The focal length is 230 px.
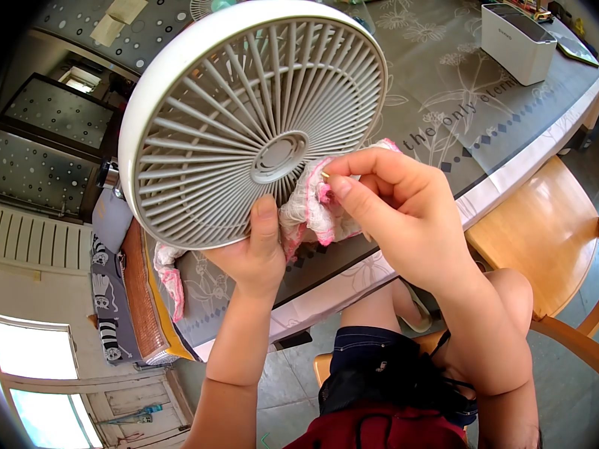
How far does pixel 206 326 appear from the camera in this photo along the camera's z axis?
0.363 m

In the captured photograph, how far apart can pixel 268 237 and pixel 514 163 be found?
280mm

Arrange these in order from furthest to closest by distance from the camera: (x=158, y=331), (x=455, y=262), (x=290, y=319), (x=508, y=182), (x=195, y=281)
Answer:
(x=158, y=331), (x=195, y=281), (x=290, y=319), (x=508, y=182), (x=455, y=262)

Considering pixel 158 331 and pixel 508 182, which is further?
pixel 158 331

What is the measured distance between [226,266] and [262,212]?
0.064 meters

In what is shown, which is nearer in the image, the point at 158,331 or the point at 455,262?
the point at 455,262

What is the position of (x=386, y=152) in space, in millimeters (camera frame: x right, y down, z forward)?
(54, -46, 133)

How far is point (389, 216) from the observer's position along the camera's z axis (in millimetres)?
129

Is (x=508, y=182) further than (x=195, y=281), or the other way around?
(x=195, y=281)

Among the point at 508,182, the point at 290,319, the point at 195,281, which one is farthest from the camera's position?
the point at 195,281

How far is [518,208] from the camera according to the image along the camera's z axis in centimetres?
38.5

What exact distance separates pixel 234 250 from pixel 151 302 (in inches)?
57.95

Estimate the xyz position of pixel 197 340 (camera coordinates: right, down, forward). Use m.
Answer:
(-0.199, 0.218, 0.370)

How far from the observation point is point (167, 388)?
1.620 metres

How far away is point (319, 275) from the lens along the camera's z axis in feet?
0.903

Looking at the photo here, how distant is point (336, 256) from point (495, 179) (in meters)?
0.214

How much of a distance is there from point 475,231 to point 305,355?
99.4 centimetres

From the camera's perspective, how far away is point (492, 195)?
183mm

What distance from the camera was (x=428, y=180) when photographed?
12.0cm

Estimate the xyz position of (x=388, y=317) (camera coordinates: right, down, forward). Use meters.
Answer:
(0.213, 0.223, 0.492)

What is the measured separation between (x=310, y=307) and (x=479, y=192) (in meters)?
0.243

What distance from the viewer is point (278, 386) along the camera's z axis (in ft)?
3.630

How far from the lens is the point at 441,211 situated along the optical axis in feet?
0.378
